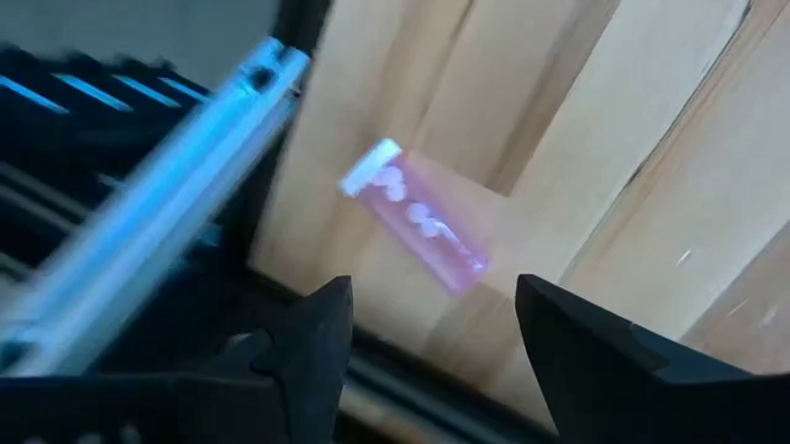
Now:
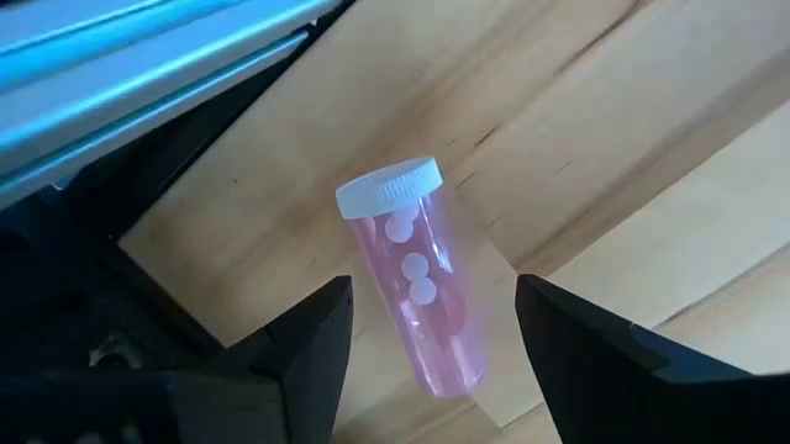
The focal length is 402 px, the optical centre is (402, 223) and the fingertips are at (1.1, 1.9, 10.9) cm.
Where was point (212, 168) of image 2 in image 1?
[285, 199]
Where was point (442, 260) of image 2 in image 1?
[433, 201]
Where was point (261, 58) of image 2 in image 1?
[266, 134]
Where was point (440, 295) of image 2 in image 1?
[440, 226]
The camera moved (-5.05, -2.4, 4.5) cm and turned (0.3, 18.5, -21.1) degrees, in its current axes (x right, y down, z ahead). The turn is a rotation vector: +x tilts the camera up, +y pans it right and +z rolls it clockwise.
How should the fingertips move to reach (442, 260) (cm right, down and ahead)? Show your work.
Match in image 1: (433, 201)
Lens distortion: small
Corrected for the turn = (433, 201) rotated by (-0.3, -18.5, 21.1) degrees = (310, 191)
Shift in x = 310 - 442 = -132 px
Pixels from centre = 310 - 402 = -92 px
Depth = (focal length * move right - pixels from centre * move ahead) / shift = (402 * (-5.05) - (-92) * 4.5) / (-132) = (-2030.1 - (-414)) / (-132) = -1616.1 / (-132) = 12.2 cm
Right of the camera = (x - centre x) * depth / focal length = (442 - 402) * 12.2 / 402 = 1.2 cm
Down from the camera = (y - centre y) * depth / focal length = (260 - 223) * 12.2 / 402 = 1.1 cm
Offset = (right, down, depth) - fingertips = (1.2, 1.1, 12.2) - (1.1, 1.9, 10.9) = (0.1, -0.8, 1.3) cm
If I closed now, would that point be between the fingertips? no
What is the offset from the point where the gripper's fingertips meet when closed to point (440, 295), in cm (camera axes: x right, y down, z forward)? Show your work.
Match in image 1: (440, 226)
Lens distortion: small
Corrected for the turn = (440, 226) rotated by (-0.3, -18.5, 21.1) degrees = (307, 218)
Shift in x = 307 - 440 = -133 px
Pixels from centre = 307 - 402 = -95 px
Depth = (focal length * move right - pixels from centre * move ahead) / shift = (402 * (-5.05) - (-95) * 4.5) / (-133) = (-2030.1 - (-427.5)) / (-133) = -1602.6 / (-133) = 12.0 cm
Right of the camera = (x - centre x) * depth / focal length = (440 - 402) * 12.0 / 402 = 1.1 cm
Down from the camera = (y - centre y) * depth / focal length = (295 - 223) * 12.0 / 402 = 2.1 cm
Offset = (right, down, depth) - fingertips = (1.1, 2.1, 12.0) - (1.1, 1.9, 10.9) = (0.0, 0.2, 1.1) cm
If I closed now, would that point be between the fingertips? maybe
